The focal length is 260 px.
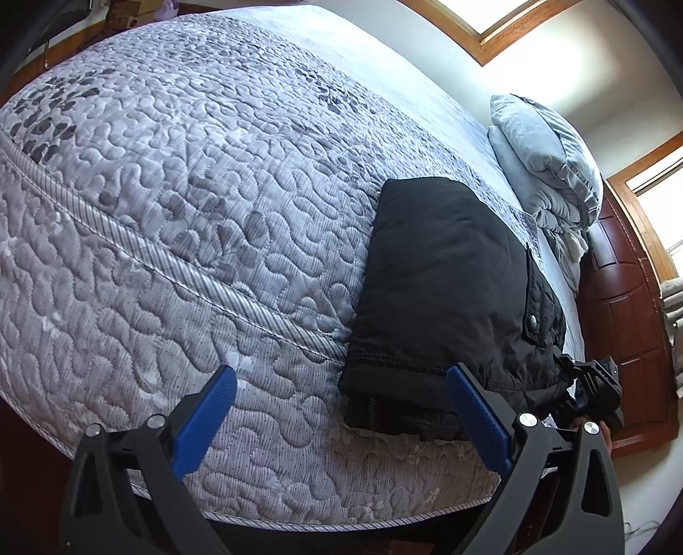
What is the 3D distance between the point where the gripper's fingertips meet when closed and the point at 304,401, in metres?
0.07

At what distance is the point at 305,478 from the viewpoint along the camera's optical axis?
0.481 ft

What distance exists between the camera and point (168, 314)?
0.14m

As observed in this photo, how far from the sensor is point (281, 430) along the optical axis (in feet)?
0.51

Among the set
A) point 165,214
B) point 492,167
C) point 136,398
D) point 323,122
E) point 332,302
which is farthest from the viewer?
point 492,167

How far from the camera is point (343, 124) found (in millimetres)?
343

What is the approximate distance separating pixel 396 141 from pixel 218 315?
444 millimetres

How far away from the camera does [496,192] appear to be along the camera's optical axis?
70.0 centimetres

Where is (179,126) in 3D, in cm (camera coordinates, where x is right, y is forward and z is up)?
(-15.6, 17.8, 15.7)

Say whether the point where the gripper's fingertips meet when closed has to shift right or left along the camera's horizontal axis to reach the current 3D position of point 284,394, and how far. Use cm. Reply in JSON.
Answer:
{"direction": "left", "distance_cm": 3.9}

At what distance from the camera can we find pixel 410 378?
14.9cm

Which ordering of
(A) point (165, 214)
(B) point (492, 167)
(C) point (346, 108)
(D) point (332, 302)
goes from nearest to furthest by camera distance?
(A) point (165, 214), (D) point (332, 302), (C) point (346, 108), (B) point (492, 167)

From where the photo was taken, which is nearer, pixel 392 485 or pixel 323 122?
pixel 392 485

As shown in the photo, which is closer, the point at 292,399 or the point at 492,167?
the point at 292,399

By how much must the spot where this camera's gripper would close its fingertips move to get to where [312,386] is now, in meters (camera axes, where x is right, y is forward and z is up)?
(-0.021, 0.049, -0.034)

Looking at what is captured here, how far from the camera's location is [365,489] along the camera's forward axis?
0.17 meters

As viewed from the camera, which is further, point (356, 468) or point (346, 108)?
point (346, 108)

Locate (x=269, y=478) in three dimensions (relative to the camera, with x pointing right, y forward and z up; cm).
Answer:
(-4.7, 13.5, -12.4)

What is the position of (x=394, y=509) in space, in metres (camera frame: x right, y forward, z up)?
(0.049, 0.175, -0.203)

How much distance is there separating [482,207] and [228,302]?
0.25 meters

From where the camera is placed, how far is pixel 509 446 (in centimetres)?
6.0

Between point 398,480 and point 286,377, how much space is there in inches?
5.56

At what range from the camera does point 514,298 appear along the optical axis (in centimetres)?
20.1

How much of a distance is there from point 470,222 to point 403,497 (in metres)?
0.26

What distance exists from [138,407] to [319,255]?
0.589ft

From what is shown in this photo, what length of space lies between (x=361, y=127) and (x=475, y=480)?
55.2 cm

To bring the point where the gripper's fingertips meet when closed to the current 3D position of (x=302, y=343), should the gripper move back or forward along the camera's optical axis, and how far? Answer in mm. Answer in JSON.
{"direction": "forward", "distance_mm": 58}
